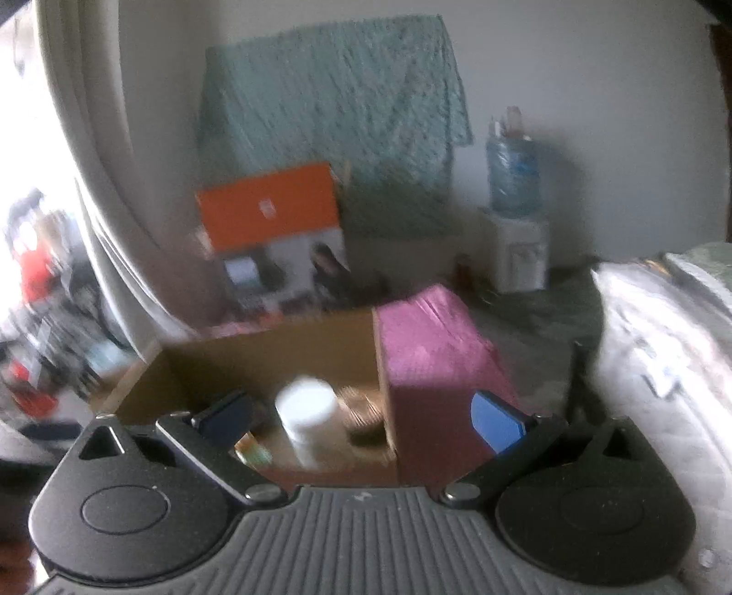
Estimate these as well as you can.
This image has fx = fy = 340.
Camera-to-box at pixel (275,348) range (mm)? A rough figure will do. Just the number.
391
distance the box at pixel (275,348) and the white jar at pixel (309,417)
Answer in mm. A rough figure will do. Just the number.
164
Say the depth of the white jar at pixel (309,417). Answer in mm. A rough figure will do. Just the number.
244
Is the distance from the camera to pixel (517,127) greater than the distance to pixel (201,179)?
No.
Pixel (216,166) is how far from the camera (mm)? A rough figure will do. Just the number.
1467
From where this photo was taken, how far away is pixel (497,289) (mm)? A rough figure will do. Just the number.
1508
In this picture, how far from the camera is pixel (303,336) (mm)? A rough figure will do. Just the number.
384
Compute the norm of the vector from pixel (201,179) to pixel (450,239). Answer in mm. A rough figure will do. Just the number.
1264
